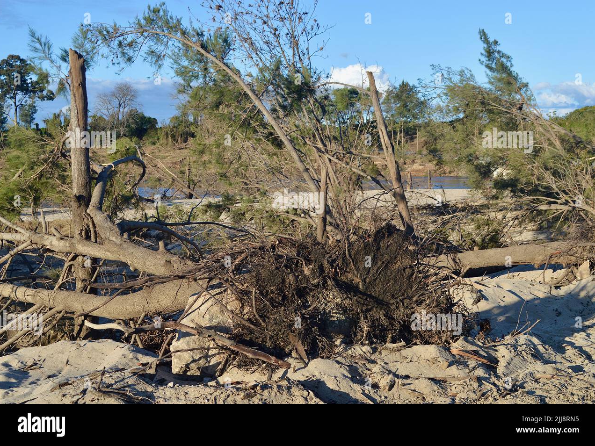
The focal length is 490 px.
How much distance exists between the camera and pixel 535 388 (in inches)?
168

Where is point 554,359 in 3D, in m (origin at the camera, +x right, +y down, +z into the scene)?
(2.67, 1.43, 5.09)

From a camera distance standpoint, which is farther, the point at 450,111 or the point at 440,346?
the point at 450,111

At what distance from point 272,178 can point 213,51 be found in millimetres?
2646

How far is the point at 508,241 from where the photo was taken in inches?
384

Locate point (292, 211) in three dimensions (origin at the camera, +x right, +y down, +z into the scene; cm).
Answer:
(-10, -21, 877)

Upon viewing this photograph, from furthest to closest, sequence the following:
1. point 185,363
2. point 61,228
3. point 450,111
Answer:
point 61,228, point 450,111, point 185,363

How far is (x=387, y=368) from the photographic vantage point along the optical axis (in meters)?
4.42

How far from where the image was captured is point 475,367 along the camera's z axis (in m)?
4.53

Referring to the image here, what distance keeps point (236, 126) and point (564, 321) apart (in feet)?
19.9

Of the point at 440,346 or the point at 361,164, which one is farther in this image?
the point at 361,164

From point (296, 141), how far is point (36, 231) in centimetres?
472

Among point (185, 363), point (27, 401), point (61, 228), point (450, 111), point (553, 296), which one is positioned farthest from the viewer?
point (61, 228)

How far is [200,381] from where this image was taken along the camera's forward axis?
4.53 meters

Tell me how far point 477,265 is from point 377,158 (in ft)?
8.62

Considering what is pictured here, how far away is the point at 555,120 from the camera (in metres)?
12.3

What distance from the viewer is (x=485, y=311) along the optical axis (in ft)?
22.2

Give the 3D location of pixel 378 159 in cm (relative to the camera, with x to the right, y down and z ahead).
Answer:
(119, -93, 719)

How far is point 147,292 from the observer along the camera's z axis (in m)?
5.63

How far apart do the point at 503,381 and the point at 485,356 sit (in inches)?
19.4

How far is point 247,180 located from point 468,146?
5.41 meters

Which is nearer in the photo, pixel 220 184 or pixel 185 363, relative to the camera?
pixel 185 363

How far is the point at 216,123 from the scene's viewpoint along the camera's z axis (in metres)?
9.34
